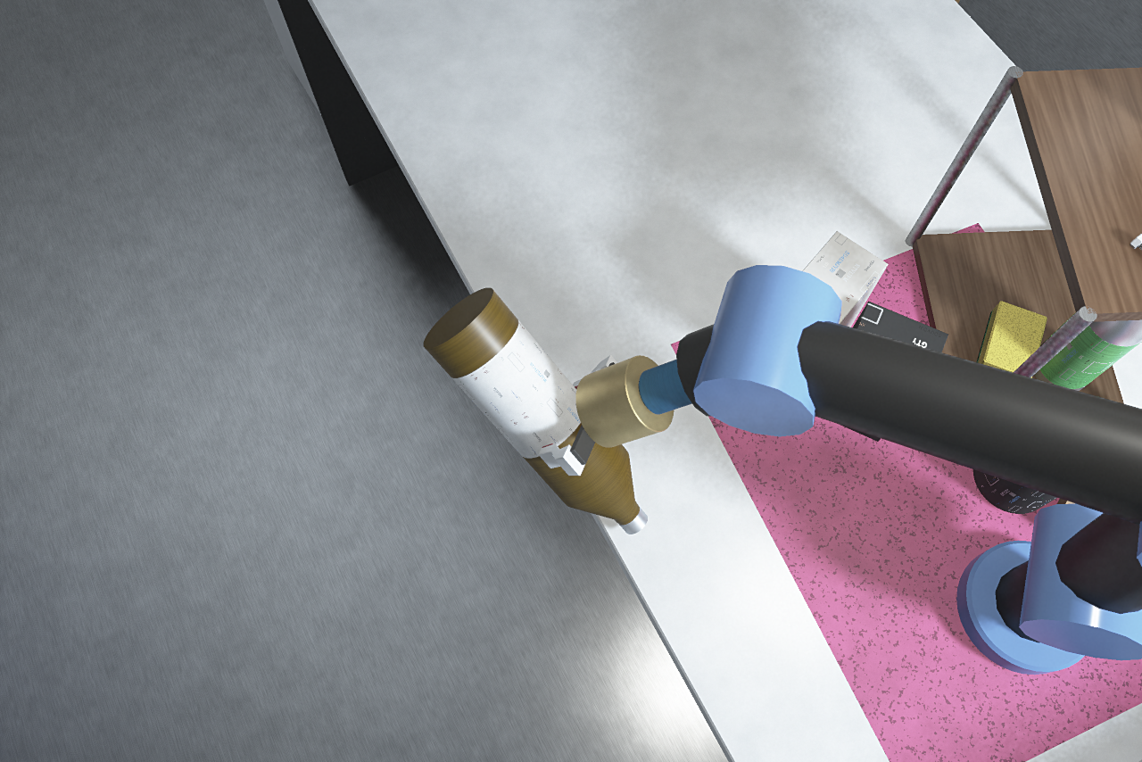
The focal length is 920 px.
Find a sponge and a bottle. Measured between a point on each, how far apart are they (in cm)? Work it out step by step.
Sponge: at (1011, 336), depth ≈ 107.8 cm
Bottle: at (530, 403), depth ≈ 89.9 cm
Gap across the image ≈ 56.0 cm
Depth gap = 107.8 - 89.9 = 17.9 cm
Total distance = sqrt(gap across the image^2 + depth gap^2) = sqrt(56.0^2 + 17.9^2) = 58.8 cm
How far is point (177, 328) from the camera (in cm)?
214.4
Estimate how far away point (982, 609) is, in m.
0.962
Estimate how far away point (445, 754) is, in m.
1.771
